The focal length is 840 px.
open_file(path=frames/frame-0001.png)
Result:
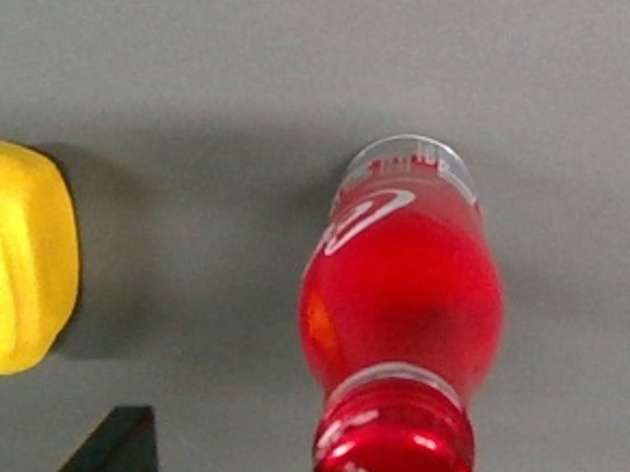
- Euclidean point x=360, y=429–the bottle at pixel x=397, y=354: 1.1 inches
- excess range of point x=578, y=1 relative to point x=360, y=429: 5.6 inches
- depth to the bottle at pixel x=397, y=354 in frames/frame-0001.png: 6.2 inches
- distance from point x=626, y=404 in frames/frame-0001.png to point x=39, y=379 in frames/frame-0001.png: 8.9 inches
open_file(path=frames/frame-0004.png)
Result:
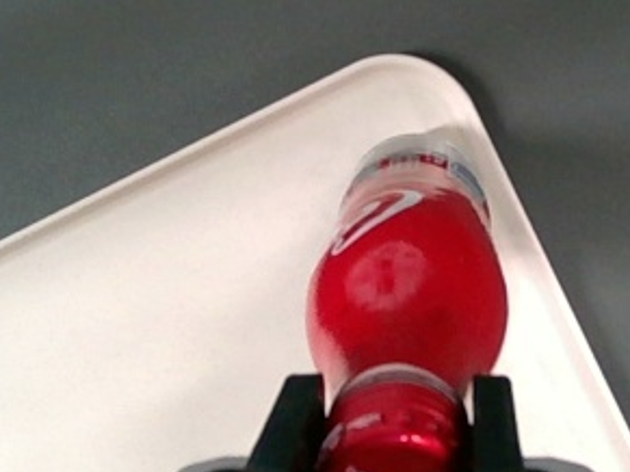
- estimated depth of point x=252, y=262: 13.6 inches
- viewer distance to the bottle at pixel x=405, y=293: 7.1 inches
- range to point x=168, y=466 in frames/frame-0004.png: 14.6 inches
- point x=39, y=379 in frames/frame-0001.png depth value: 13.4 inches
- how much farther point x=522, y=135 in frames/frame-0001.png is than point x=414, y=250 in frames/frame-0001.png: 4.3 inches
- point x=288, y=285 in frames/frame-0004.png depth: 13.6 inches
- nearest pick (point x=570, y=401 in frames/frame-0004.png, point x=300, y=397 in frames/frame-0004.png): Point x=300, y=397 in frames/frame-0004.png
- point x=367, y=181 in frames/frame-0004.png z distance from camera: 9.7 inches
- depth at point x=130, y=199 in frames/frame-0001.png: 12.4 inches
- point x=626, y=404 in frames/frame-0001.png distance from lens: 12.6 inches
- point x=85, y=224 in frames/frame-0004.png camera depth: 14.1 inches
